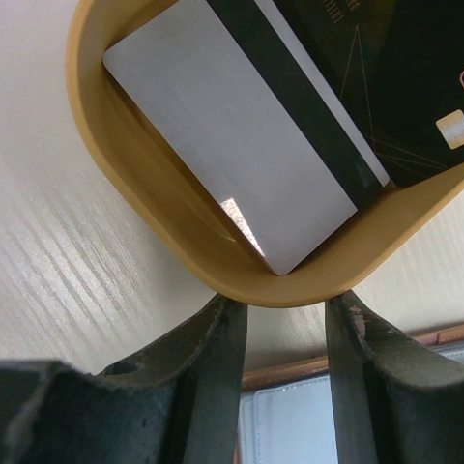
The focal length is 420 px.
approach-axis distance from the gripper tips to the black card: 3.4cm.
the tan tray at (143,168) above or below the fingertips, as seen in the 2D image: Above.
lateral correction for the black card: Right.
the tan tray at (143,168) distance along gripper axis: 1.1cm.
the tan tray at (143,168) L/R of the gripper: Left.
